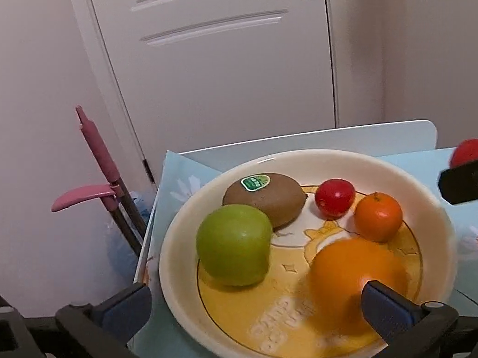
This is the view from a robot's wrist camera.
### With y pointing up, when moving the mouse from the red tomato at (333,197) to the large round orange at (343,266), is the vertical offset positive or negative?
negative

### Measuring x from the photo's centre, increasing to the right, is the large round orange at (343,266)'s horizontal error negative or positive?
positive

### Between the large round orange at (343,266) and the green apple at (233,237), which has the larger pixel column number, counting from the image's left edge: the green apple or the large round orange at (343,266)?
the large round orange

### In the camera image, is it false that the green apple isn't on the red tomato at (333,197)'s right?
no

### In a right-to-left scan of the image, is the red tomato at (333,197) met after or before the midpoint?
before

